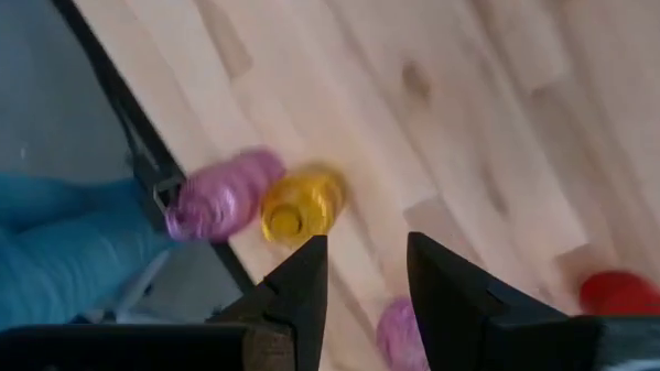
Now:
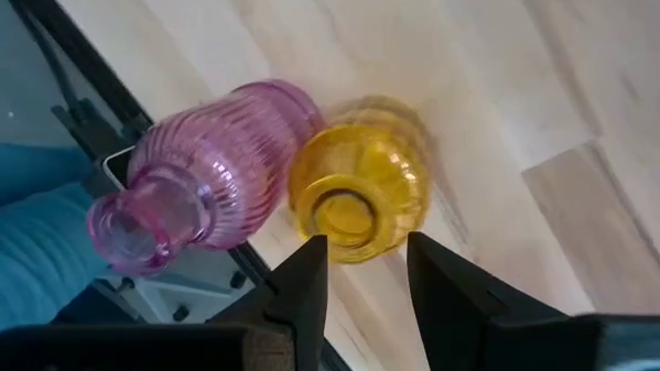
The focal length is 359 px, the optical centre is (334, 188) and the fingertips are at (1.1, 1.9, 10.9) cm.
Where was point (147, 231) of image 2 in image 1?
[187, 226]
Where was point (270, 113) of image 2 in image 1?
[257, 171]
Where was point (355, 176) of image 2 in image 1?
[296, 203]
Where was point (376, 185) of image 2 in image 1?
[305, 207]
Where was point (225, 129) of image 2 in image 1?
[232, 178]
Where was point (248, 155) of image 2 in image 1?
[243, 193]
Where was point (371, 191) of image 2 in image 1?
[301, 209]
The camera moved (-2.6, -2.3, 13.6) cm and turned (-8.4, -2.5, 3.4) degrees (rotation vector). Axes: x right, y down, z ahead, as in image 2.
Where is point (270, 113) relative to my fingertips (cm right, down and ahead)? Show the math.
Match in image 1: (257, 171)
Lens distortion: small
With the camera's turn undone = (257, 171) rotated by (8.4, 2.5, -3.4) degrees = (270, 122)
Disparity in y = 122 - 113 = 9 px, too small to triangulate
Estimated depth ≈ 17.5 cm
Right of the camera = (x - centre x) × depth / focal length = (270 - 334) × 17.5 / 359 = -3.1 cm
Down from the camera = (y - centre y) × depth / focal length = (113 - 188) × 17.5 / 359 = -3.7 cm
Offset = (right, down, depth) - fingertips = (-3.1, -3.7, 17.5) - (1.1, 1.9, 10.9) = (-4.2, -5.6, 6.6) cm
Would the fingertips close on that exact spot? no
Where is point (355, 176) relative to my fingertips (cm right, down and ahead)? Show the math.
Match in image 1: (296, 203)
Lens distortion: small
With the camera's turn undone = (296, 203) rotated by (8.4, 2.5, -3.4) degrees = (311, 152)
Disparity in x = 311 - 355 = -44 px
Pixels from centre = 311 - 334 = -23 px
Depth = (focal length × move right - pixels from centre × move ahead) / disparity = (359 × (-2.6) - (-23) × 13.6) / (-44) = (-933.4 - (-312.8)) / (-44) = -620.6 / (-44) = 14.1 cm
Right of the camera = (x - centre x) × depth / focal length = (355 - 334) × 14.1 / 359 = 0.8 cm
Down from the camera = (y - centre y) × depth / focal length = (176 - 188) × 14.1 / 359 = -0.5 cm
Offset = (right, down, depth) - fingertips = (0.8, -0.5, 14.1) - (1.1, 1.9, 10.9) = (-0.3, -2.4, 3.2) cm
Would the fingertips close on that exact spot? no
